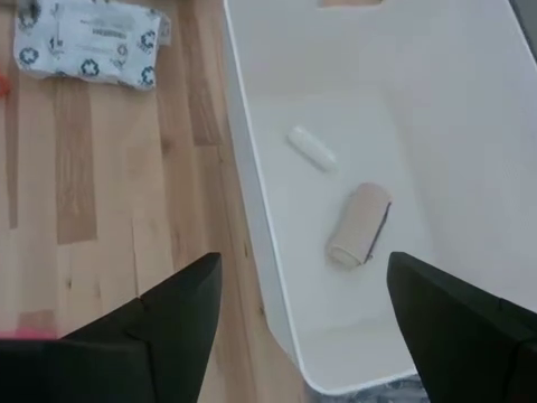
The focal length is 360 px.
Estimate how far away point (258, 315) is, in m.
0.46
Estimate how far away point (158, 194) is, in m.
0.48
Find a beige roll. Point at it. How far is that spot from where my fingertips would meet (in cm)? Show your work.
Where the fingertips would meet: at (305, 266), depth: about 10.9 cm
Beige roll: at (350, 245), depth: about 46.0 cm
Ahead = object depth - fingertip depth = 46.0 - 10.9 = 35.1 cm
Right of the fingertips: about 9.1 cm
Down from the fingertips: about 3.4 cm
Total distance = sqrt(ahead^2 + right^2 + down^2) = sqrt(35.1^2 + 9.1^2 + 3.4^2) = 36.4 cm
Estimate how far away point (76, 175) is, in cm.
46.8
